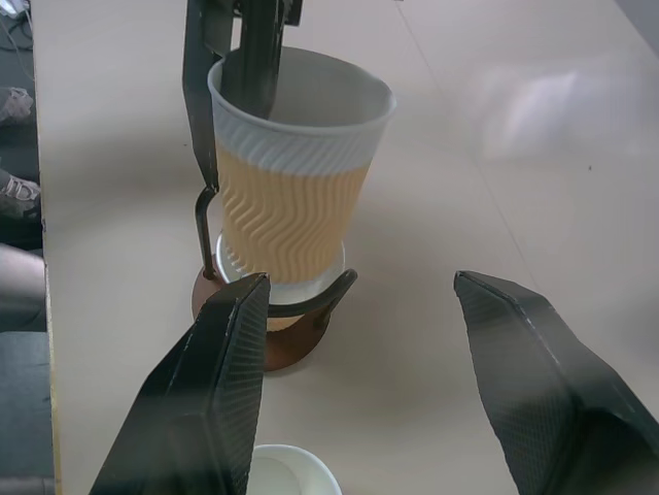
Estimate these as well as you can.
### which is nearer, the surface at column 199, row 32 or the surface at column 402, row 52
surface at column 199, row 32

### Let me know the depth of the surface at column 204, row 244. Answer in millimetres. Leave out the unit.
258

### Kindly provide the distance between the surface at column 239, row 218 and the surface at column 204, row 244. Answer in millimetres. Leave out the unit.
89

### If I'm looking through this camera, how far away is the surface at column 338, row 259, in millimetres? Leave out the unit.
227

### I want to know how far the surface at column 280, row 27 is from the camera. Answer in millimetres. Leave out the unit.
147

